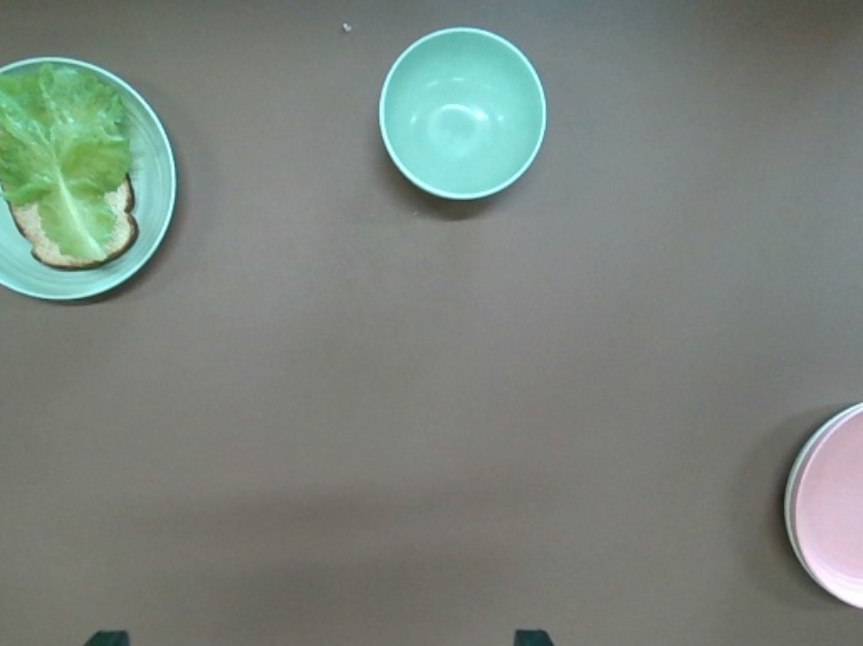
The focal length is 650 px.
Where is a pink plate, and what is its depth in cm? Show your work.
Location: (842, 485)
Opposite edges: (841, 415), (841, 598)
Apparent span = 598 − 415 = 183 px
Real span ≈ 16.7 cm
Depth = focal length × real span / apparent span = 650 × 16.7 / 183 = 59.3 cm
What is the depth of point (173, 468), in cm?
58.9
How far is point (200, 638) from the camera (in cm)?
60.3
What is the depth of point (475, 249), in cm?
58.0
